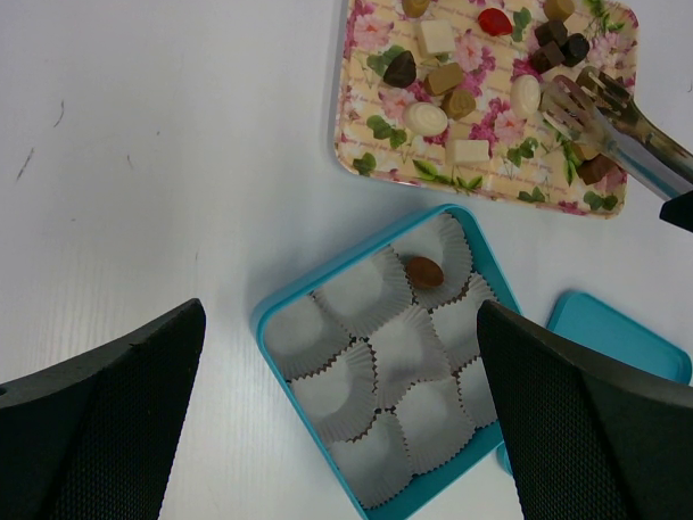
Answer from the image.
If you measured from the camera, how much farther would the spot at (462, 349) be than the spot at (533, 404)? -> About 26.1 centimeters
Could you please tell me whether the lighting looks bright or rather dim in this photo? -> The lighting looks rather dim, with a greyish cast over the white surface.
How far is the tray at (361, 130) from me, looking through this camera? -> About 36.4 centimeters
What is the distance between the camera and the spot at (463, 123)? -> About 38.9 centimeters
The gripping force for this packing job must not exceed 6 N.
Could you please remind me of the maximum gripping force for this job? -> The maximum gripping force for this job is 6 N.
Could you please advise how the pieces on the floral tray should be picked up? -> Please grip each piece gently, as they look like small chocolates that could be dented or broken.
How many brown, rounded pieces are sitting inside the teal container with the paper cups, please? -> There is one brown, rounded piece inside the container.
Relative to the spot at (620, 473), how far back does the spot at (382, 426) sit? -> About 27.2 centimeters
